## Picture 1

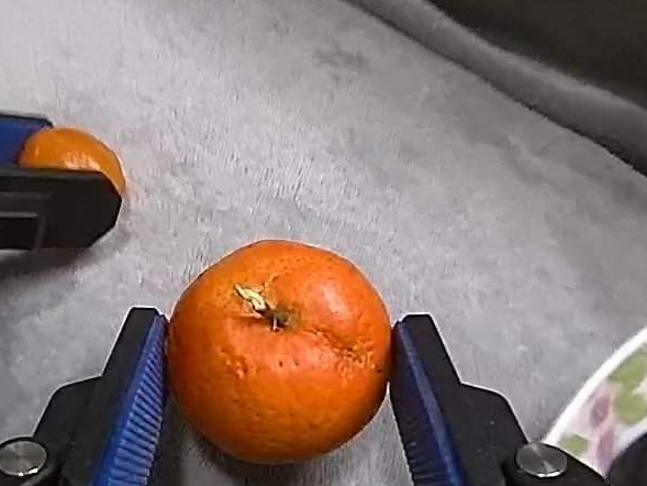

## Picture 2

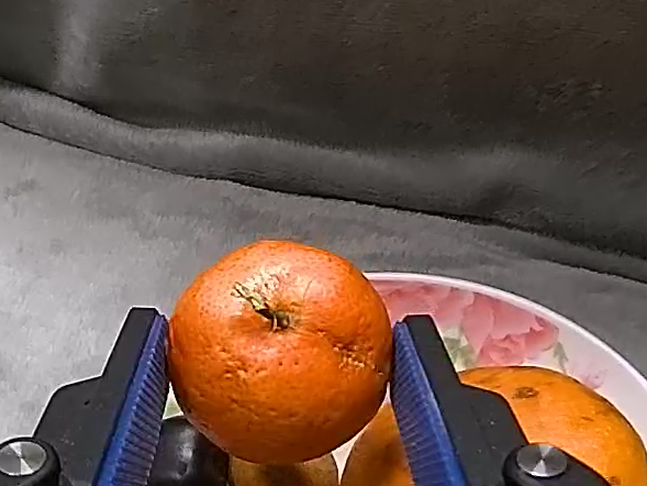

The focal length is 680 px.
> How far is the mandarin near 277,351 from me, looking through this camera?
106 millimeters
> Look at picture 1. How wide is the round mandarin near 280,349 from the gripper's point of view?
39 millimeters
